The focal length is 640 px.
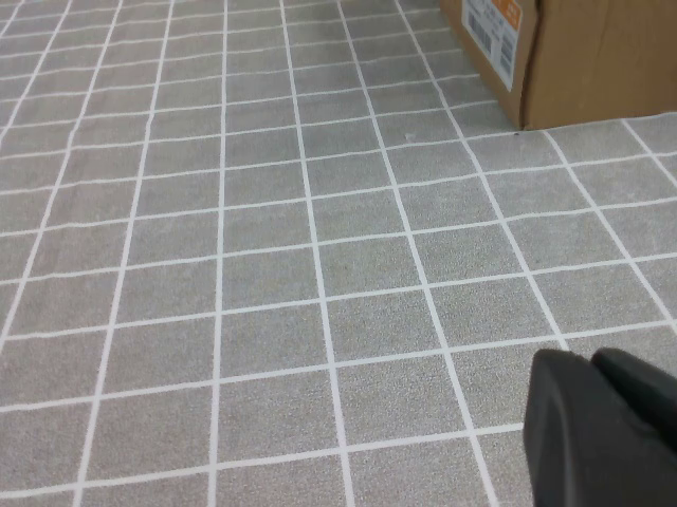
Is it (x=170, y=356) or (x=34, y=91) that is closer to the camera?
(x=170, y=356)

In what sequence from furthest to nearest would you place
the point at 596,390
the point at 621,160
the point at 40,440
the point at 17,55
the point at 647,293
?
the point at 17,55
the point at 621,160
the point at 647,293
the point at 40,440
the point at 596,390

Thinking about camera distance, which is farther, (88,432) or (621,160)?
(621,160)

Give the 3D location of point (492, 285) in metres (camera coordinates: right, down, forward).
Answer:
(0.072, 0.008, 0.295)

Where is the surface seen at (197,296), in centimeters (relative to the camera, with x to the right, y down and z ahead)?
(-6.6, 1.4, 30.6)

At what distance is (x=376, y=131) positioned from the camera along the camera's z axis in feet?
1.317

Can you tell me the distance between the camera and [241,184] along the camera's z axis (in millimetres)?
372

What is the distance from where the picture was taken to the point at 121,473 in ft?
0.786

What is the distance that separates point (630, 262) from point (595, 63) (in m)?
0.125

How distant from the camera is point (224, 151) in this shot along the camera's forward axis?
0.399 meters

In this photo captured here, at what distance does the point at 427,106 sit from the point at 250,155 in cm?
12.1

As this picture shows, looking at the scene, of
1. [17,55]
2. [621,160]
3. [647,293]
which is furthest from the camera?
[17,55]

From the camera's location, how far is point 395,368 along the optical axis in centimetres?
26.4

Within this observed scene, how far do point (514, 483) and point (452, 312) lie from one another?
3.24 inches

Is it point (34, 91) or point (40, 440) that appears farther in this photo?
point (34, 91)

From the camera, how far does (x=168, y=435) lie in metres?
0.250

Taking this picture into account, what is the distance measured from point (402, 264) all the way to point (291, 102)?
0.590 feet

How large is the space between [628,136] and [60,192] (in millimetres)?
333

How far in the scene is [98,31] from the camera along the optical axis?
55.6 cm

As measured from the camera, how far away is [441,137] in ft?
1.276

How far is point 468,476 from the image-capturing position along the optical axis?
22.7 cm

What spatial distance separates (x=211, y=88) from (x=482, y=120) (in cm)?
19.5

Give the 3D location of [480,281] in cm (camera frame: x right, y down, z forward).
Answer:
(6.7, 0.6, 29.7)
